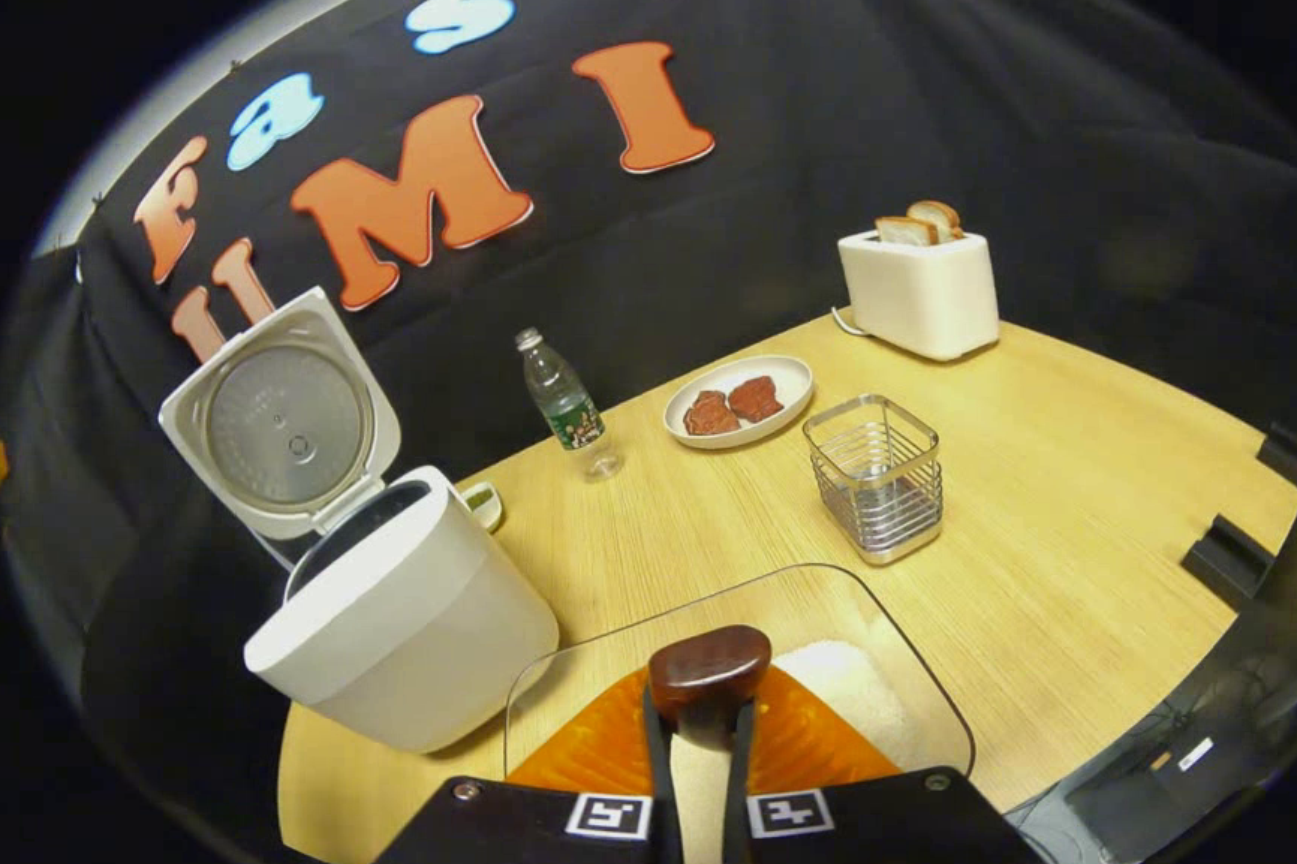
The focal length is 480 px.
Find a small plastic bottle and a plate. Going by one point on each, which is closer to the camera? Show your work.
Small plastic bottle: at (560, 396), depth ≈ 53.5 cm
Plate: at (787, 370), depth ≈ 60.9 cm
Comparison: 53.5 < 60.9
Closer: small plastic bottle
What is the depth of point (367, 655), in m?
0.224
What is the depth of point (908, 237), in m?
0.453
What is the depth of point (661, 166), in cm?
61.3
